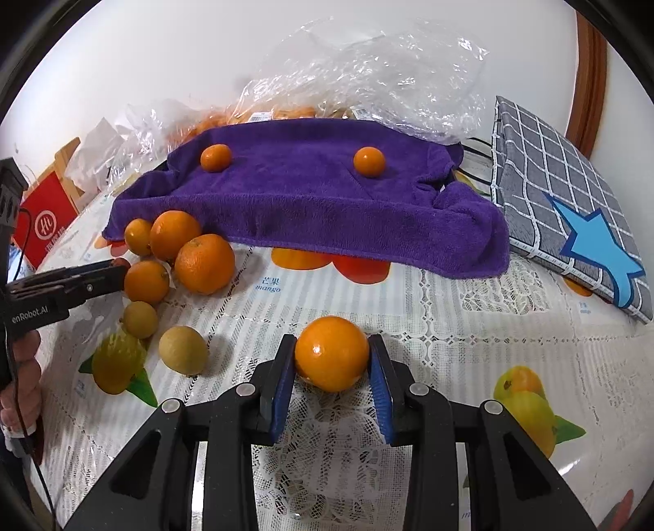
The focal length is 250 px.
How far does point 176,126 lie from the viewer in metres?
0.326

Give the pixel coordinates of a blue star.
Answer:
(572, 221)

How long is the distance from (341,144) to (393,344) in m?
0.262

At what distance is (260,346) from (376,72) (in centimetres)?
38.8

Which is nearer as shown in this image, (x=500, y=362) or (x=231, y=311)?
(x=500, y=362)

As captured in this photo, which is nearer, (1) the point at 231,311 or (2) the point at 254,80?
(1) the point at 231,311

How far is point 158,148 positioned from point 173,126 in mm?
50

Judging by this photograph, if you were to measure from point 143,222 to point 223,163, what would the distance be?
12.9 centimetres

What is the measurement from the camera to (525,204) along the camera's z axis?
0.601 feet

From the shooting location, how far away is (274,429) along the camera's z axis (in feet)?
0.205

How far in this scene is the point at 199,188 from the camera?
24.2 cm

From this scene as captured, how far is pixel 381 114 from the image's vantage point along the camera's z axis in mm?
276

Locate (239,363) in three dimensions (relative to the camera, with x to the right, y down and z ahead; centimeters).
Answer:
(-5.0, 4.6, 12.3)

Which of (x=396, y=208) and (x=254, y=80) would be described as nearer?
(x=396, y=208)

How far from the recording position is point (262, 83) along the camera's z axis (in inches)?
13.70

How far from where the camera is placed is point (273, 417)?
2.57 inches

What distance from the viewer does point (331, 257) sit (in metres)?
0.172

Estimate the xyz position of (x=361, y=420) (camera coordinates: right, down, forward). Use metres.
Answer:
(0.014, 0.066, 0.102)
